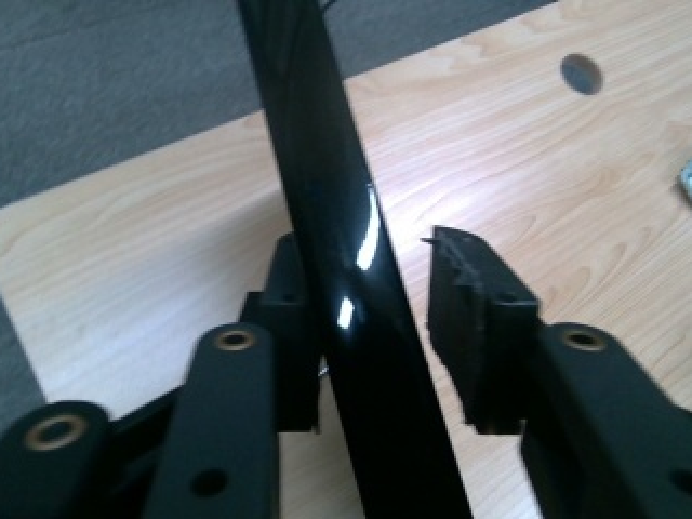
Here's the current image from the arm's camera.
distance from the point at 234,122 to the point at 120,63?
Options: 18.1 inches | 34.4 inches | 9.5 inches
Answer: 34.4 inches
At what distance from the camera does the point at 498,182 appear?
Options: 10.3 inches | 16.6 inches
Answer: 16.6 inches
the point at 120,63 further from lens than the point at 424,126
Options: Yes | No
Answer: Yes
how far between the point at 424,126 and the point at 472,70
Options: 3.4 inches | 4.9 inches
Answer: 3.4 inches
